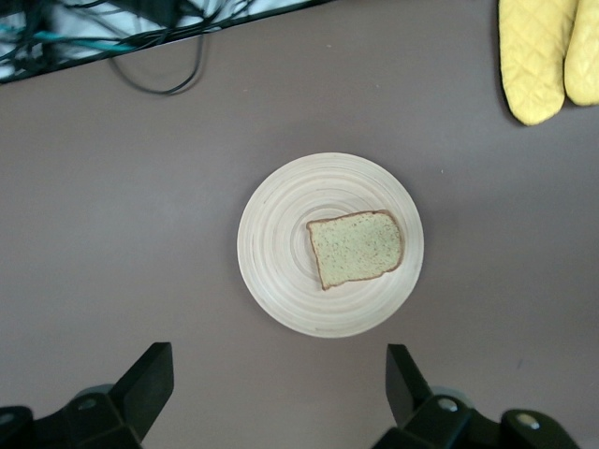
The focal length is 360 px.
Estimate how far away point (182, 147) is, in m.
0.61
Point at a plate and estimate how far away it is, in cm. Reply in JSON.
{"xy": [325, 184], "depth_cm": 59.8}
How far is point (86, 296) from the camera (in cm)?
63.1
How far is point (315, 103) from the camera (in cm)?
60.7
